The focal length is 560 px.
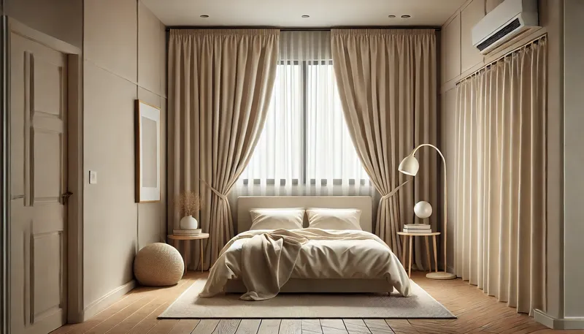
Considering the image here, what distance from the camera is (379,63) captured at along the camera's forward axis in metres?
7.05

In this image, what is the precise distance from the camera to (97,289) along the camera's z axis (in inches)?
191

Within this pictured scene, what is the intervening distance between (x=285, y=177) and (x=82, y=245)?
3.11m

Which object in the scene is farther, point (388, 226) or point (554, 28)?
point (388, 226)

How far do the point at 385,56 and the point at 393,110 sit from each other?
0.69 m

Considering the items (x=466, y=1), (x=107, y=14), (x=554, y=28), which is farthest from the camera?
(x=466, y=1)

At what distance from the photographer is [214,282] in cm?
514

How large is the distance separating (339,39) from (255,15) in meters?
1.12

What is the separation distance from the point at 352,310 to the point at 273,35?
3794 mm

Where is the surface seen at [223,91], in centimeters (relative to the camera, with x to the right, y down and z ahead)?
(-86, -94, 705)

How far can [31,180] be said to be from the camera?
3.98 m

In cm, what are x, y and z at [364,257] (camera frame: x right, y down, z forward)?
(67, 84, 520)

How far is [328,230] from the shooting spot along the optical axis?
5969 millimetres

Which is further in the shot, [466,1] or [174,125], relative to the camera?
[174,125]

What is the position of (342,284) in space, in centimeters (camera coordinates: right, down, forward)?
(48, 110, 529)

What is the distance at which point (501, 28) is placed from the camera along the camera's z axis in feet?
15.8

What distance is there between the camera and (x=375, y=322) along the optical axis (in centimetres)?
434

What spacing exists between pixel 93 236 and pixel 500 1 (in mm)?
4127

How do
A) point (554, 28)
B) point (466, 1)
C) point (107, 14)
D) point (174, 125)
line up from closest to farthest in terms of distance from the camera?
point (554, 28) → point (107, 14) → point (466, 1) → point (174, 125)

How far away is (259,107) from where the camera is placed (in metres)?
6.99

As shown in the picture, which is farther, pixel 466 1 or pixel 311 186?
pixel 311 186

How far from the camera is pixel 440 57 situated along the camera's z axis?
7.07 m

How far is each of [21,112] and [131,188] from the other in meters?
2.01
